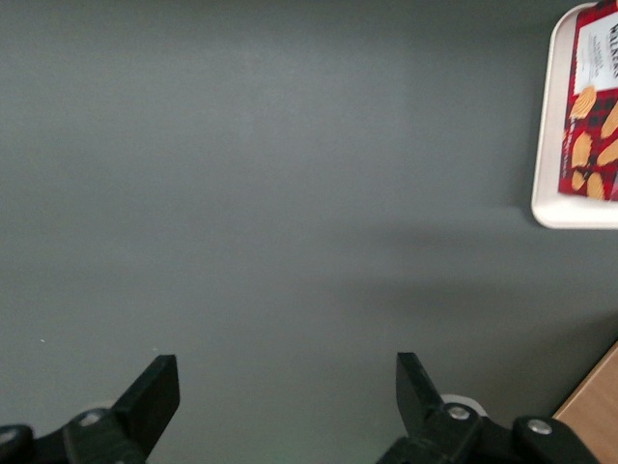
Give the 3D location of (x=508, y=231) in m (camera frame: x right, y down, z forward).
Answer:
(0.270, -0.008, 0.513)

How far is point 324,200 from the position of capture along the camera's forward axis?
53.4 centimetres

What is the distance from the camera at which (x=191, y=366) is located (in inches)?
24.79

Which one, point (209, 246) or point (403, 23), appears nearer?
point (403, 23)

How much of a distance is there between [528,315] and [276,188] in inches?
16.03

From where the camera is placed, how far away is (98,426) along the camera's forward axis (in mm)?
100

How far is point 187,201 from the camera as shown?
56.0cm

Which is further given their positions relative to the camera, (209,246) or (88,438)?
(209,246)

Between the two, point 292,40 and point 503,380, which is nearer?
point 292,40

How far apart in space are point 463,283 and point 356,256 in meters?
0.159

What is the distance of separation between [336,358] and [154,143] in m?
0.426

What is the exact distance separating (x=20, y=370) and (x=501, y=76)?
91.1 cm

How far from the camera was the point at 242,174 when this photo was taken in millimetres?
540

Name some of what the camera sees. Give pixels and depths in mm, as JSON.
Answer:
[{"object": "tray", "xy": [549, 144], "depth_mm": 478}, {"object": "red cookie box", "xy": [597, 108], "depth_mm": 424}]

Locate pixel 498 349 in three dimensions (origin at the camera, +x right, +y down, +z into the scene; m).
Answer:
(0.279, 0.167, 0.555)

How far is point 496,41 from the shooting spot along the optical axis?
18.19 inches

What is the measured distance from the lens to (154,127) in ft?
1.769

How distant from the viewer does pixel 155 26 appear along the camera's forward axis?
1.661ft
